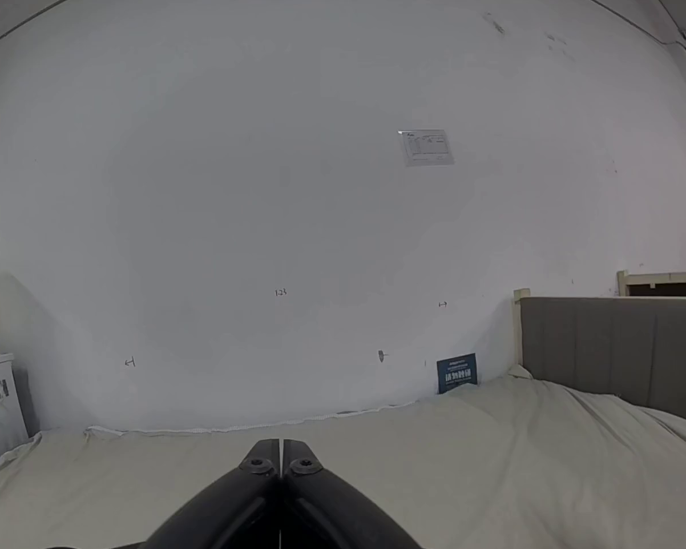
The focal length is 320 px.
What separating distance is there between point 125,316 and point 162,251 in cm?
30.6

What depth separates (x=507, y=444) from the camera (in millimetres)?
668

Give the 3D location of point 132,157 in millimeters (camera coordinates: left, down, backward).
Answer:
(853, -511, -1110)

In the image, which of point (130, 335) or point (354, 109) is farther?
point (354, 109)

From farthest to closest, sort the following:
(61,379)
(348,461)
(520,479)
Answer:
(61,379) → (348,461) → (520,479)

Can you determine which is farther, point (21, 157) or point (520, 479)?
point (21, 157)

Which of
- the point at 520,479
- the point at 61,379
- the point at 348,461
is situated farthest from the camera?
the point at 61,379

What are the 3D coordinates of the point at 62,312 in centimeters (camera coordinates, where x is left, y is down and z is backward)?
(118.2, 14.3, -102.1)

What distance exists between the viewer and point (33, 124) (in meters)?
1.04

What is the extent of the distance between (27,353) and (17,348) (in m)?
0.08

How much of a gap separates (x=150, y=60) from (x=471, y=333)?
74.20 inches

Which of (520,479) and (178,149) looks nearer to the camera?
(520,479)

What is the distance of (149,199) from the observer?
111.1 centimetres

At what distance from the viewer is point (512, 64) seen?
4.620 feet

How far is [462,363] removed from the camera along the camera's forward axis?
123.9 centimetres

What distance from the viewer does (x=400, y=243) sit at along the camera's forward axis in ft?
4.06

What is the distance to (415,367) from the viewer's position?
47.66 inches

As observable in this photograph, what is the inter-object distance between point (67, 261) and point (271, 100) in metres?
1.11

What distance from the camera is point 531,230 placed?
1333 mm

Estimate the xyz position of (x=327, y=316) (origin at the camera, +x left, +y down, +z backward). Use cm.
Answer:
(5.6, 15.1, -117.7)

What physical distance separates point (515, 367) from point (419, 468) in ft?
2.47

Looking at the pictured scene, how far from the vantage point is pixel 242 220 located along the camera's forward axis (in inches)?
45.64

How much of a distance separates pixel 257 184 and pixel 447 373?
41.00 inches
